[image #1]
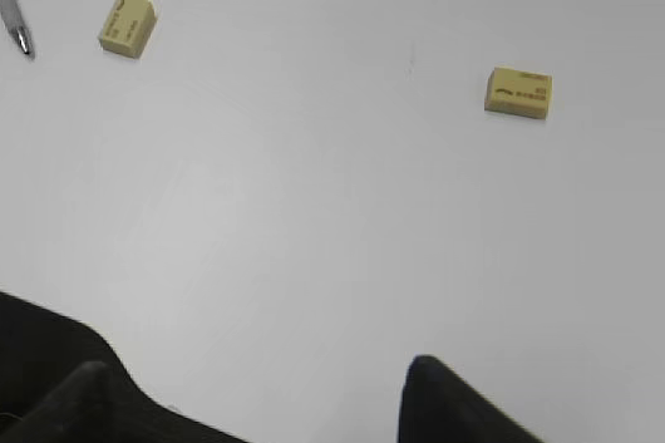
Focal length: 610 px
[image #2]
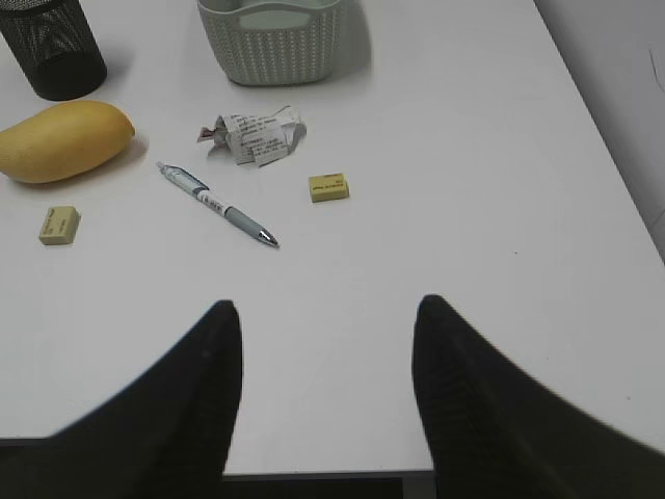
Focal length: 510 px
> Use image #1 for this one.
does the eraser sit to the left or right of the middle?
right
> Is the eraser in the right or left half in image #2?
left
